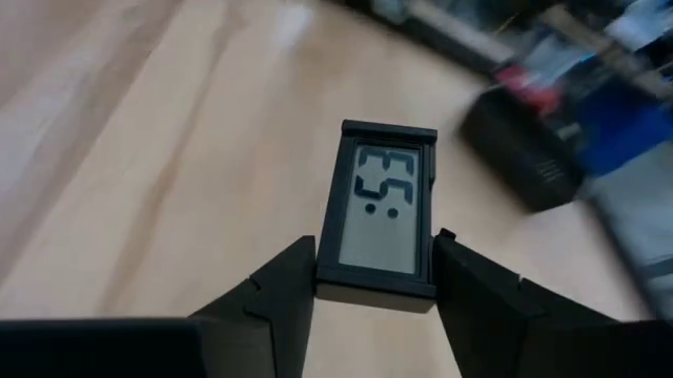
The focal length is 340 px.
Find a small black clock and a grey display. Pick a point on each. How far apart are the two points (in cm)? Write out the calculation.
Small black clock: at (372, 273), depth ~ 9.4 cm
Grey display: at (382, 208), depth ~ 10.6 cm
Gap across the image ~ 1.8 cm
Depth gap = 10.6 - 9.4 = 1.2 cm
Distance = sqrt(gap across the image**2 + depth gap**2) = sqrt(1.8**2 + 1.2**2) = 2.2 cm
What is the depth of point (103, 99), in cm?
20.9
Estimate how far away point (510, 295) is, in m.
0.065
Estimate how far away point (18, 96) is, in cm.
18.7
